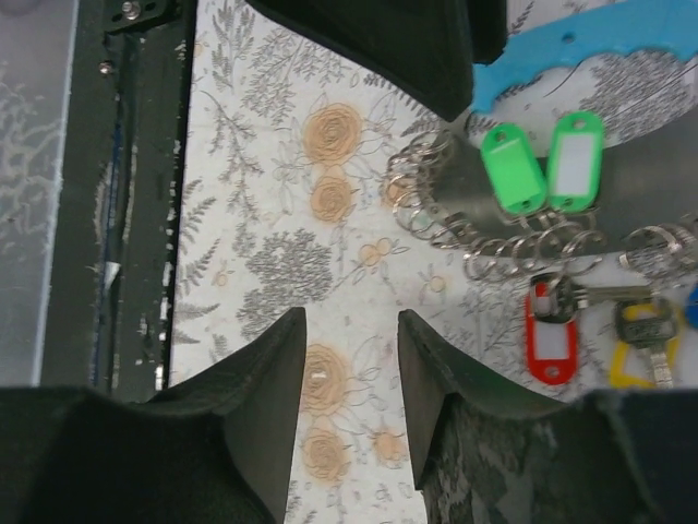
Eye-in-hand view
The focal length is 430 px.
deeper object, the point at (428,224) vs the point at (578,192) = the point at (428,224)
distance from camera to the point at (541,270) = 21.0 cm
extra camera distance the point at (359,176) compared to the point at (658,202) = 5.7 cm
